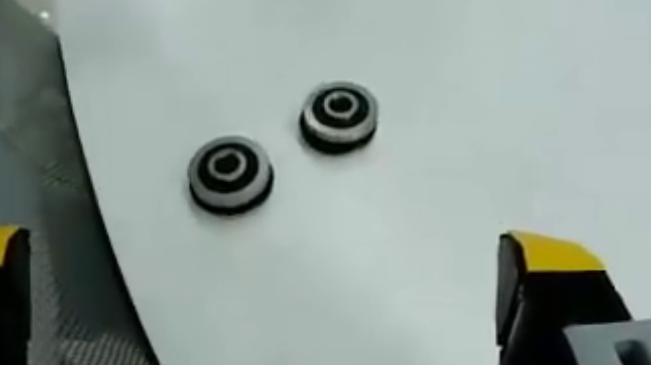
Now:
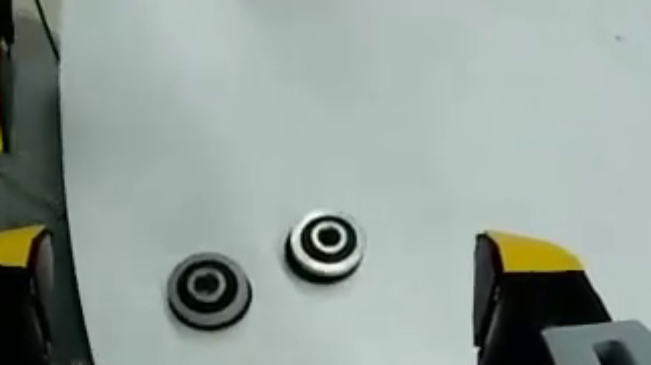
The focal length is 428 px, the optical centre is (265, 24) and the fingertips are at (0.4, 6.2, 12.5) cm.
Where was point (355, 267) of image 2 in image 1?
[371, 133]
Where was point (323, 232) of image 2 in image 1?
[335, 101]
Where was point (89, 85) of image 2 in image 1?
[84, 16]
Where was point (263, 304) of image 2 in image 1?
[284, 180]
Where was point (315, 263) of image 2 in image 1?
[330, 130]
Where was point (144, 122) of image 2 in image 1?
[143, 40]
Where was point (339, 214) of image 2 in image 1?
[349, 85]
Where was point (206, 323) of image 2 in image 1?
[229, 205]
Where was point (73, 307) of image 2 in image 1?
[92, 214]
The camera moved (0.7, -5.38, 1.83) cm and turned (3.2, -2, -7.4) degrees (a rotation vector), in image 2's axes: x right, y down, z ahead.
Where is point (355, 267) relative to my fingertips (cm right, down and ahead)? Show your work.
In image 1: (371, 133)
Lens distortion: too large to triangulate
Depth ≈ 20.5 cm
Right of the camera ≈ 5.0 cm
Down from the camera ≈ 13.4 cm
Offset = (right, down, depth) - fingertips = (5.0, 13.4, 20.5) - (0.4, 6.2, 12.5) = (4.6, 7.2, 8.0) cm
Would the fingertips close on that exact spot? no
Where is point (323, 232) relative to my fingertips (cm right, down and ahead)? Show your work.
In image 1: (335, 101)
Lens distortion: too large to triangulate
Depth ≈ 21.6 cm
Right of the camera ≈ 3.2 cm
Down from the camera ≈ 11.6 cm
Offset = (right, down, depth) - fingertips = (3.2, 11.6, 21.6) - (0.4, 6.2, 12.5) = (2.8, 5.4, 9.1) cm
Would the fingertips close on that exact spot? no
